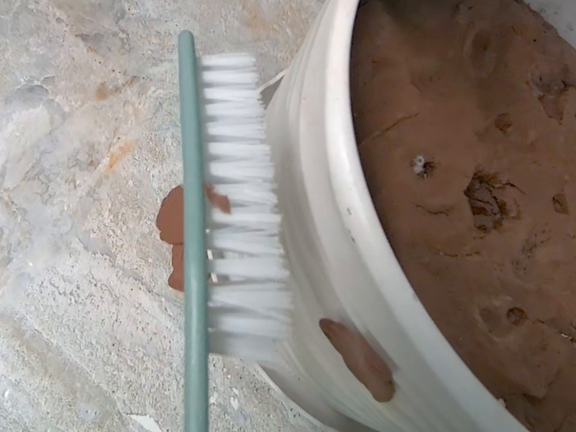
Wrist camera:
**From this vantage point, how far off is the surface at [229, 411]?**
0.279 m.

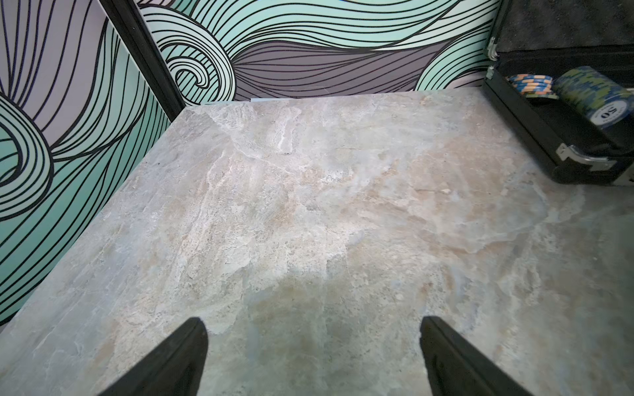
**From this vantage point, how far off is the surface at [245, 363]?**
0.149 m.

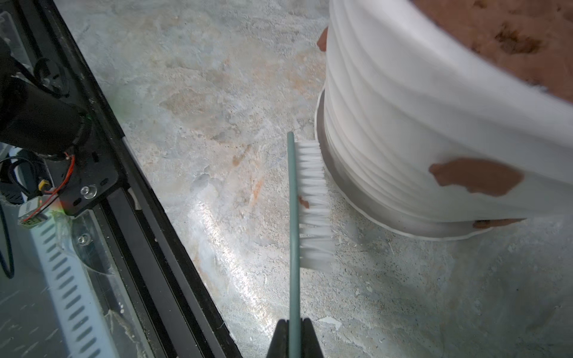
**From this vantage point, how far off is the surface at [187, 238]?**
0.221 m.

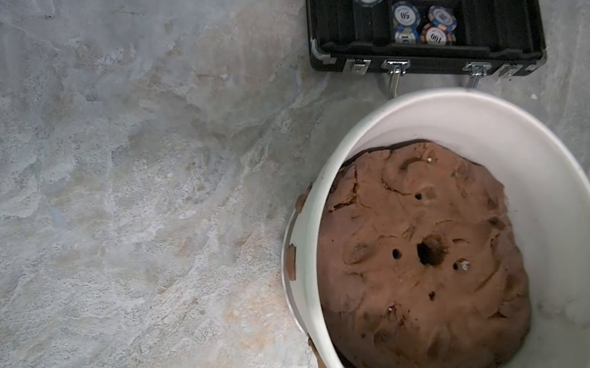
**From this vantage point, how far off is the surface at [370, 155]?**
0.239 m.

